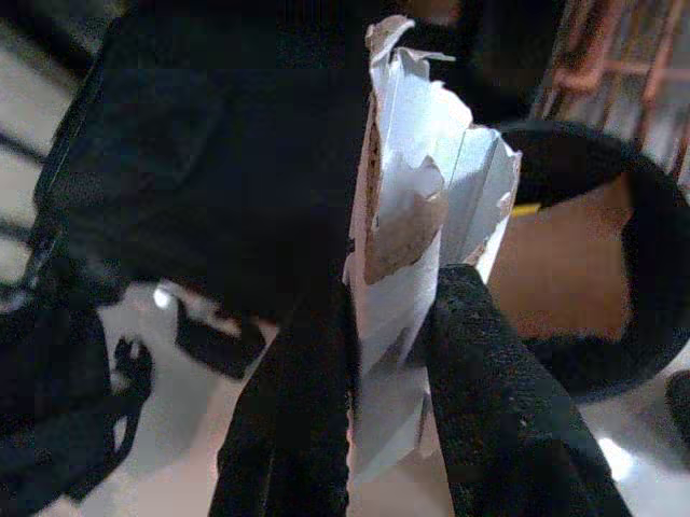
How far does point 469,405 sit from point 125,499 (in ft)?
2.435

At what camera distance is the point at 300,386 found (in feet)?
0.212

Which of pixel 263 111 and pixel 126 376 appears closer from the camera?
pixel 263 111

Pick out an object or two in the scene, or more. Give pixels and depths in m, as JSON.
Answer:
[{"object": "torn white paper scrap", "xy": [415, 260], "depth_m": 0.071}]

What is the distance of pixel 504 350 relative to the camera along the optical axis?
0.215ft

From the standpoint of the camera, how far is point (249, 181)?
43.9 centimetres

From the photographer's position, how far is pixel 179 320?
0.663 meters

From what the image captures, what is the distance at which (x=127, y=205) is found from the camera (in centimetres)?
47.8

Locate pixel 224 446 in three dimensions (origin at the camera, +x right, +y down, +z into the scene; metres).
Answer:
(-0.018, 0.027, 0.063)

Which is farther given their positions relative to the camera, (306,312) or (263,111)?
(263,111)

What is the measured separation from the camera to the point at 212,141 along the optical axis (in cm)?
46.1

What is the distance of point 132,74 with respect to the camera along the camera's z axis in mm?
504

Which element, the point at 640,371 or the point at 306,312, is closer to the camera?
the point at 306,312

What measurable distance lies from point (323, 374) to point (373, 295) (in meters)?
0.015

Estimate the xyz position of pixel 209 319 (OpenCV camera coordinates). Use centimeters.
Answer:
(-21.0, 9.4, 65.2)

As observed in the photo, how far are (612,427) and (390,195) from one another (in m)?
0.584

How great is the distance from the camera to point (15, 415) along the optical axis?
432mm

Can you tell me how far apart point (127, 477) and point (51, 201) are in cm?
41.3
